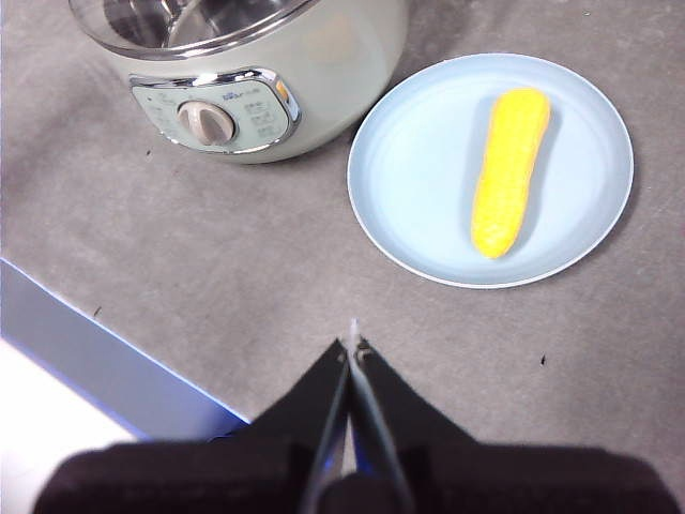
Seen from the camera, of the plate seen at (x=408, y=181) and the corn seen at (x=511, y=170) the further one is the plate.
distance from the steamer seen at (x=321, y=76) to the plate seen at (x=408, y=181) is roughly 4.1in
The z-distance from the camera to the steamer seen at (x=321, y=76) is 13.5in.
The spot at (x=399, y=276) and the spot at (x=524, y=417) differ in depth, and the closer of them is the spot at (x=524, y=417).
Measured in 3D, the distance from the corn seen at (x=511, y=170) to the spot at (x=626, y=244) is 3.7in.
Of the spot at (x=61, y=111) and the spot at (x=626, y=244), the more distant from the viewpoint is the spot at (x=61, y=111).
